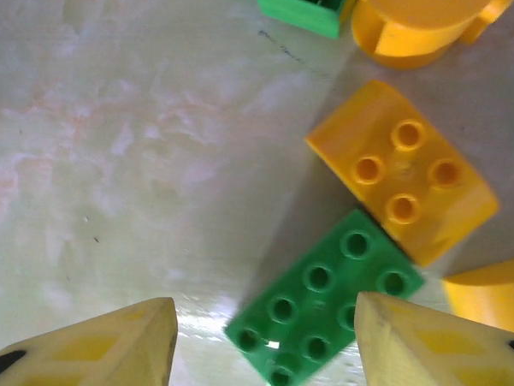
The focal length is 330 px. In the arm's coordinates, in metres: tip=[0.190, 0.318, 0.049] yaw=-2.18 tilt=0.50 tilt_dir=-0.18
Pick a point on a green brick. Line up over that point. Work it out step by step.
Green brick: at (296, 326)
Spot straight below the gripper: (278, 291)
Error right in the image ≈ 0.005 m
Error up in the image ≈ -0.011 m
Image right, in the arm's axes = (cos(yaw), sin(yaw)) = (cos(-2.18), sin(-2.18)) = (-0.572, -0.820)
Image up, in the arm's axes = (-sin(yaw), cos(yaw)) = (0.820, -0.572)
Move = error right × image right + error up × image up = 0.005 × (-0.572, -0.820) + (-0.011) × (0.820, -0.572) = (-0.012, 0.002) m
Goal = tip + move = (0.190, 0.318) + (-0.012, 0.002) = (0.178, 0.320) m
Distance to move = √((-0.012)² + 0.002²) = 0.012 m
Lined up already (within 0.02 m)? 0.012 < 0.02, so yes
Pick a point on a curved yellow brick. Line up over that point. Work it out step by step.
Curved yellow brick: at (490, 295)
Spot straight below the gripper: (278, 291)
Error right in the image ≈ 0.065 m
Error up in the image ≈ -0.001 m
Image right, in the arm's axes = (cos(yaw), sin(yaw)) = (cos(-2.18), sin(-2.18)) = (-0.572, -0.820)
Image up, in the arm's axes = (-sin(yaw), cos(yaw)) = (0.820, -0.572)
Move = error right × image right + error up × image up = 0.065 × (-0.572, -0.820) + (-0.001) × (0.820, -0.572) = (-0.038, -0.053) m
Goal = tip + move = (0.190, 0.318) + (-0.038, -0.053) = (0.152, 0.265) m
Distance to move = √((-0.038)² + (-0.053)²) = 0.065 m
Lined up already (within 0.02 m)? 0.065 ≥ 0.02, so no
